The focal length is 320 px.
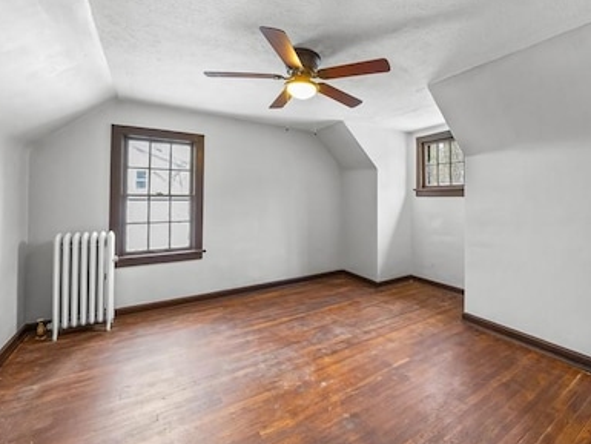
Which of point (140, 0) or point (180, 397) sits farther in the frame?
point (180, 397)

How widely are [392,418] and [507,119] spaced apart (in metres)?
2.42

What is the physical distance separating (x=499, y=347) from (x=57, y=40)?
3.87 metres

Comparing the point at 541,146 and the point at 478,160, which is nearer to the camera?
the point at 541,146

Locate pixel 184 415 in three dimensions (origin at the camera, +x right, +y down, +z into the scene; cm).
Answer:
(-60, 112, 214)

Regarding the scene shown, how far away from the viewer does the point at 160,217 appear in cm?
414

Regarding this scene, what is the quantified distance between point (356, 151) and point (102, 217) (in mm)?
3100

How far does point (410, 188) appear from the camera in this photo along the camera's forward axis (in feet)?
15.4

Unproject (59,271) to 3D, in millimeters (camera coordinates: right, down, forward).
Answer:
(-2039, 395, 3314)

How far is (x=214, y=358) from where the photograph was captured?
2.80 meters

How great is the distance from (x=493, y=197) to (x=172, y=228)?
3659 millimetres

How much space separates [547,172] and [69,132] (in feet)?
14.8

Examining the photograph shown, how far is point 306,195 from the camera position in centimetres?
489

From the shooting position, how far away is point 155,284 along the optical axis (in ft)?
13.2

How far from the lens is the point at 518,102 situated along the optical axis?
7.24 ft

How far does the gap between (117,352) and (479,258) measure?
337cm

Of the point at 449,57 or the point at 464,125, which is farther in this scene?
the point at 464,125

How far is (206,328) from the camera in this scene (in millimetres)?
3427

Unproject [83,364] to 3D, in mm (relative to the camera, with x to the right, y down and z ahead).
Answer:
(-1544, 1050, 2853)

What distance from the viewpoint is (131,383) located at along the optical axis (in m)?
2.54

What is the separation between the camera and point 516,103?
7.30 feet

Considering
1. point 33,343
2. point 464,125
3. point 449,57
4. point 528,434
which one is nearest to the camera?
point 528,434

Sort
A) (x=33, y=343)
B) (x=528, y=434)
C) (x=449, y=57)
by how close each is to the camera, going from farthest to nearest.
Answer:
(x=33, y=343) > (x=449, y=57) > (x=528, y=434)
